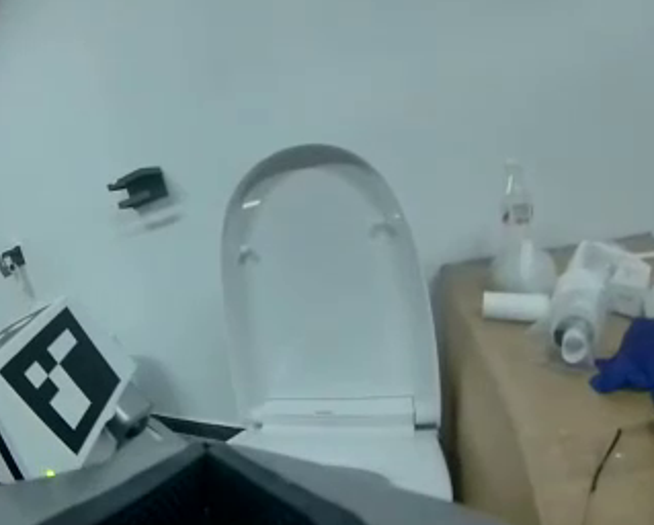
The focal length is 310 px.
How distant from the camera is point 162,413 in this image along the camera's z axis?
116.6 cm

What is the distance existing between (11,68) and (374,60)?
1529 millimetres

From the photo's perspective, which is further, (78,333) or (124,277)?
(124,277)

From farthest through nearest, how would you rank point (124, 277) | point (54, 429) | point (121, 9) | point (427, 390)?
1. point (124, 277)
2. point (121, 9)
3. point (427, 390)
4. point (54, 429)

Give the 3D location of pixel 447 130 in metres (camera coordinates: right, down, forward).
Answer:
(0.287, -0.297, 0.718)

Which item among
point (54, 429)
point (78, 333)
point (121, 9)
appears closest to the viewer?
point (54, 429)

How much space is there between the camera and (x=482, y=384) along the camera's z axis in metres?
0.399

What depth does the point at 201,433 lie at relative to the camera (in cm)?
113.1

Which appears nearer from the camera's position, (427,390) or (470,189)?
(427,390)

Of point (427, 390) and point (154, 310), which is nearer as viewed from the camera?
point (427, 390)

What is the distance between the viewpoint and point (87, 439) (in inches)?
3.69

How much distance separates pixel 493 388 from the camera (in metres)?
0.362

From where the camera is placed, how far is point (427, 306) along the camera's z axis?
544 millimetres

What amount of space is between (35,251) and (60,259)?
0.717 ft

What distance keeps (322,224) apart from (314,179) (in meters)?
0.083

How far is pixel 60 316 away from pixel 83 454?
0.066m

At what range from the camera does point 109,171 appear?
0.878 meters

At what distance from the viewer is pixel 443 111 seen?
70.7cm

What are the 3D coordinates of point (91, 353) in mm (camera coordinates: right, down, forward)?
(-113, 45, 117)

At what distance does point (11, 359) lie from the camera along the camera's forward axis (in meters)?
0.071

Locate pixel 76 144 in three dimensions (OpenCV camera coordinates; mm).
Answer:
(-886, -479, 864)

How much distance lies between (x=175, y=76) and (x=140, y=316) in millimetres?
872

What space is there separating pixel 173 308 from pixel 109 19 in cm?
105.1
